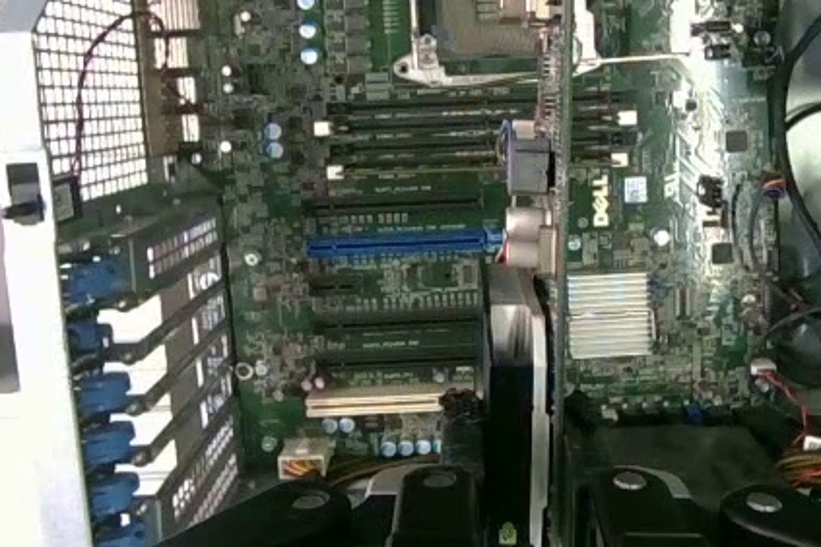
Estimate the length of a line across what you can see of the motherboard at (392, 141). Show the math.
Physical size: about 29.0 cm
Edges: (186, 159), (764, 109)
Size in pixels = sqrt((764 - 186)^2 + (159 - 109)^2) = 580 px
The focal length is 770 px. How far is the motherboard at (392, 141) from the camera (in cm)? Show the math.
Distance = focal length * physical size / size in pixels = 770 * 29.0 / 580 = 38.5 cm
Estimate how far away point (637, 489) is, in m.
0.104
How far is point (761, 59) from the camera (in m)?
0.384
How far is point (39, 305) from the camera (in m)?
0.240
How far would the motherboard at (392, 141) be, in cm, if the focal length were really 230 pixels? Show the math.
Distance = focal length * physical size / size in pixels = 230 * 29.0 / 580 = 11.5 cm
